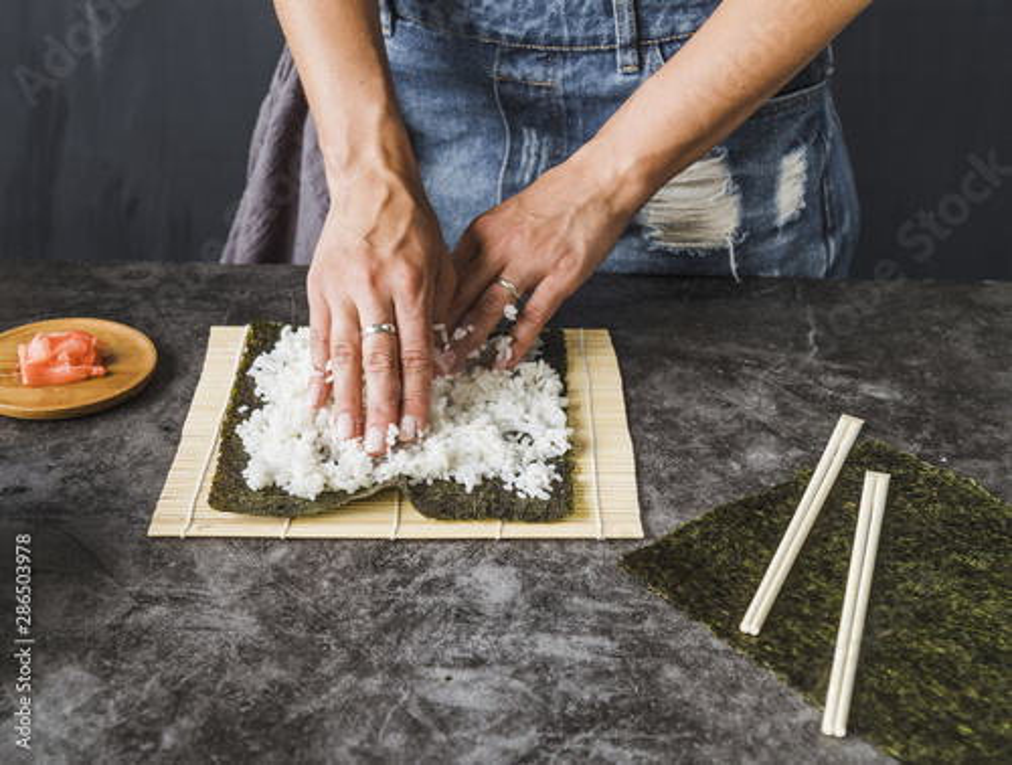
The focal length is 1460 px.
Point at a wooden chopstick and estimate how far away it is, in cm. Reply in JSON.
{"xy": [855, 604], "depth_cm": 76.4}
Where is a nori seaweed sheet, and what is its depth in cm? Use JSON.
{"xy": [330, 500], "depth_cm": 82.9}
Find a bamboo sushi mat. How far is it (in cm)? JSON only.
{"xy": [391, 508], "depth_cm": 84.0}
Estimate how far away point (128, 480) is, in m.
0.85
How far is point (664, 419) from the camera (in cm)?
91.9
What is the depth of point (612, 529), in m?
0.82
